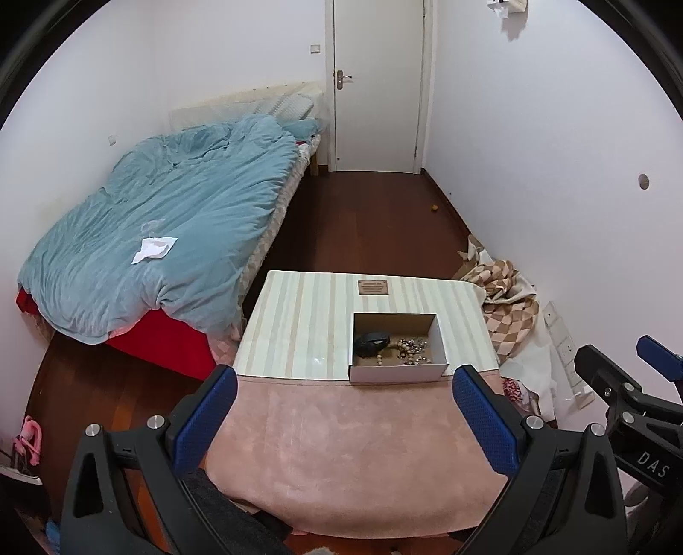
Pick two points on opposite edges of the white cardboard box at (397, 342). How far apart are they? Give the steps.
Actual size ~ 14.0 cm
Endpoints: (397, 313), (398, 383)
Size in pixels = sqrt((398 - 397)**2 + (383 - 313)**2) = 70 px
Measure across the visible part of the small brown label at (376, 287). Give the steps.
Actual size ~ 7.6 cm
Endpoints: (358, 287), (388, 287)
Size in pixels = 388 - 358 = 30 px
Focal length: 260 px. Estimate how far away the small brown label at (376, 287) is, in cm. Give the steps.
Depth = focal length * actual size / size in pixels = 260 * 7.6 / 30 = 65.9 cm
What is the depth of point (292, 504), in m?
0.315
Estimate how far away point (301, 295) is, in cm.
65.0
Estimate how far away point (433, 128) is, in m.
1.949
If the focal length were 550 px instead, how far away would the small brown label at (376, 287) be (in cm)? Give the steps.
Depth = focal length * actual size / size in pixels = 550 * 7.6 / 30 = 139.3 cm
